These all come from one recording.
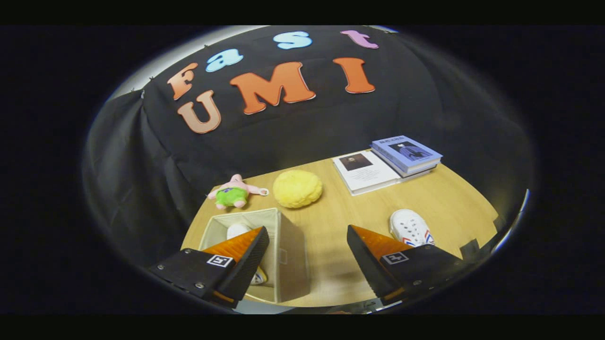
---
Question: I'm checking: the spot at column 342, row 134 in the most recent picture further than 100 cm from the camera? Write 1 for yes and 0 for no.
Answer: 0

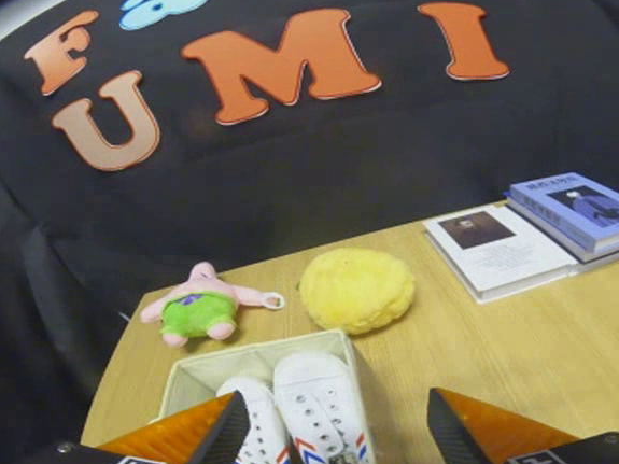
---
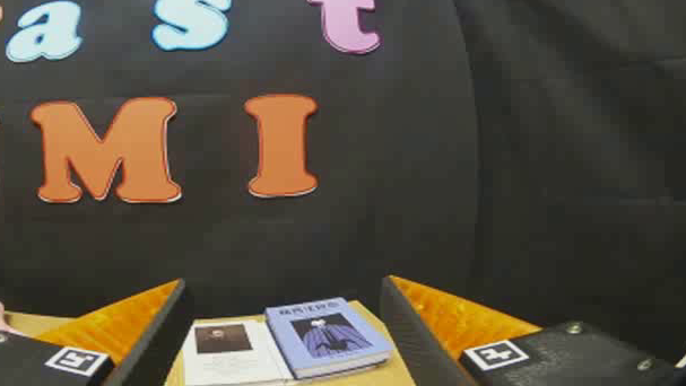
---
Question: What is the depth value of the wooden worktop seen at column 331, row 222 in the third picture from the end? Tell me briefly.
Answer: Close to 41.3 cm.

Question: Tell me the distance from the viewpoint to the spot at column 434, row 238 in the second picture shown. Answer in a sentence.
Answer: It's roughly 64.9 cm from the lens.

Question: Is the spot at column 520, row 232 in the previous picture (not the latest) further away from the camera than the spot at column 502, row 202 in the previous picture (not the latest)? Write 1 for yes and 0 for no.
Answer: 0

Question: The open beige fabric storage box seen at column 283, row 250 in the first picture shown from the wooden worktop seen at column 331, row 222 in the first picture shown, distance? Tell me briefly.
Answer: Estimated: 20.7 cm.

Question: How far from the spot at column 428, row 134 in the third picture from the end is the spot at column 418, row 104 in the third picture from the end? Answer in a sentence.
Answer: I'd say 24.0 cm.

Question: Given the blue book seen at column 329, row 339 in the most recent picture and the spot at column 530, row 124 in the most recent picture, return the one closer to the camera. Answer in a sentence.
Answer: That's the blue book seen at column 329, row 339 in the most recent picture.

